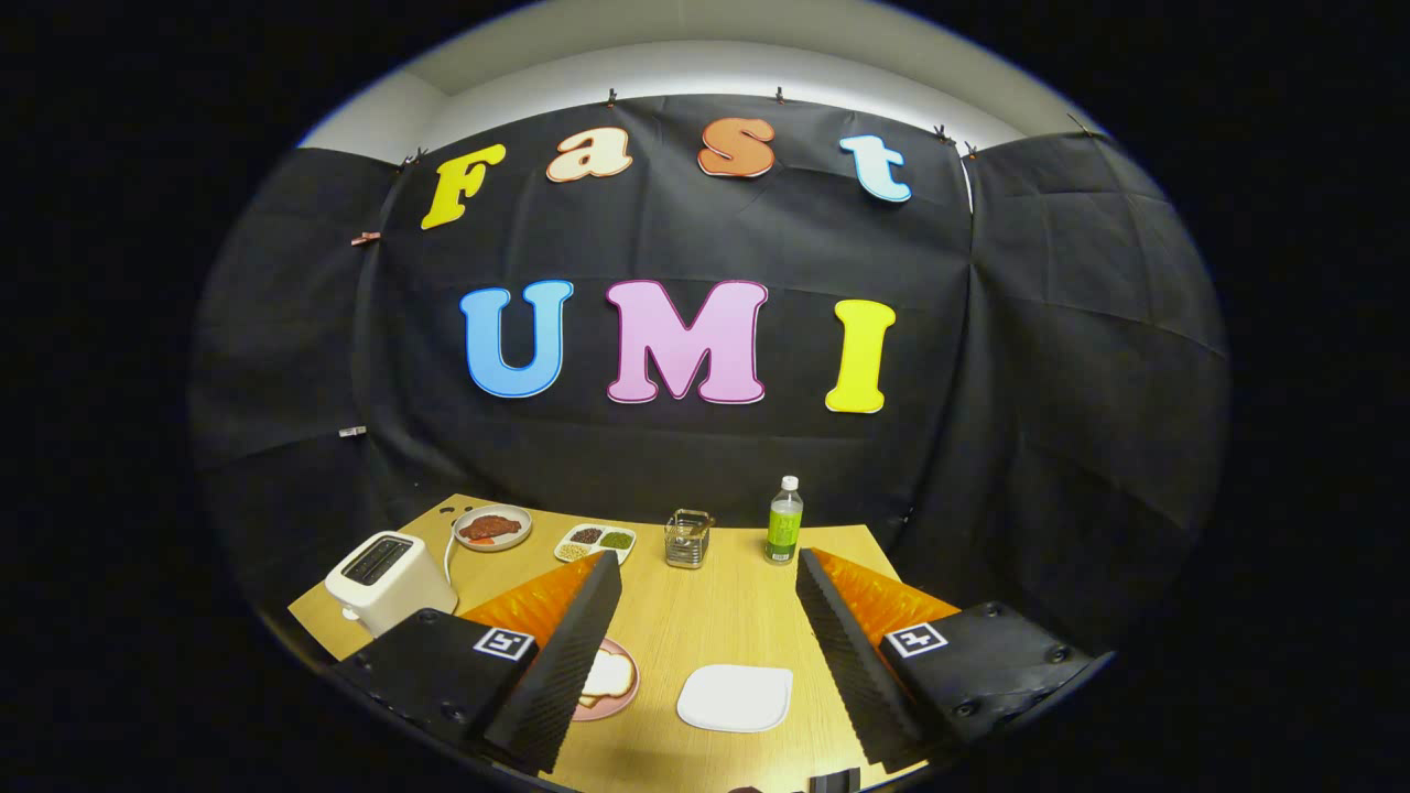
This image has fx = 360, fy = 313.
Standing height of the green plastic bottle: 19.3 centimetres.
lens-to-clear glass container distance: 67.0 centimetres.
